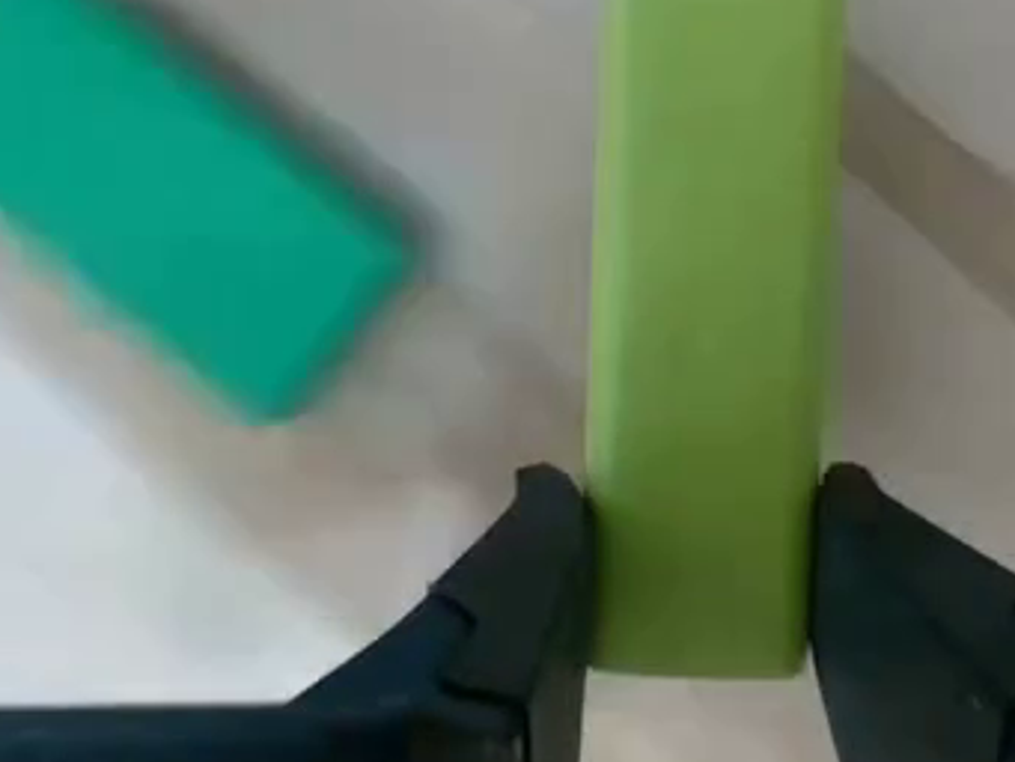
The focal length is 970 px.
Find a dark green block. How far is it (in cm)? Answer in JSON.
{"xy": [132, 165], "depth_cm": 11.1}
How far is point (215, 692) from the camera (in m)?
0.130
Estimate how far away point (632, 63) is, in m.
0.094
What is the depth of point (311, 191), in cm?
11.1
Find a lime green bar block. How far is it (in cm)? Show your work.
Pixel: (712, 197)
Edge pixels: (589, 295), (833, 306)
Size in pixels = sqrt((833 - 589)**2 + (306 - 295)**2) = 244 px
Actual size ~ 2.4 cm
Distance = focal length * actual size / size in pixels = 970 * 2.4 / 244 = 9.5 cm
